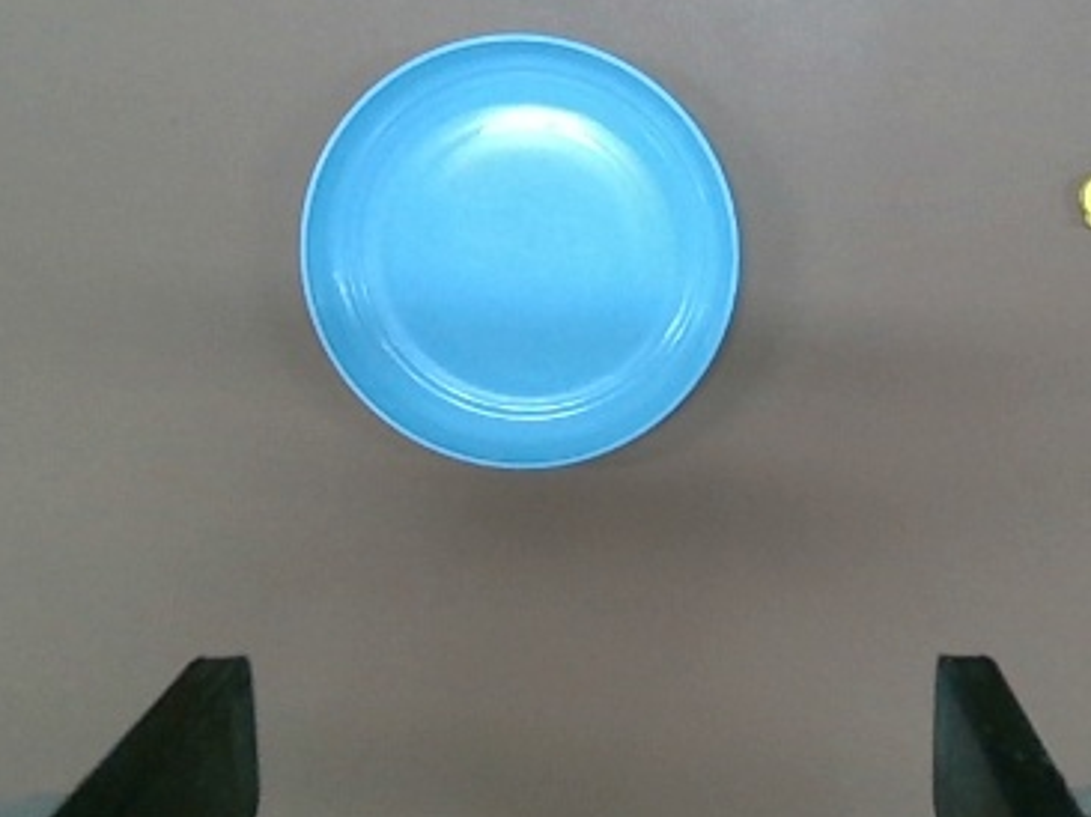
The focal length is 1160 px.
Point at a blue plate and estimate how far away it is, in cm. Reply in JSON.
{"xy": [520, 216], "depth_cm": 53.7}
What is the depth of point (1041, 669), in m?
0.572
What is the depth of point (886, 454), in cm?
55.9
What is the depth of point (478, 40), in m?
0.506
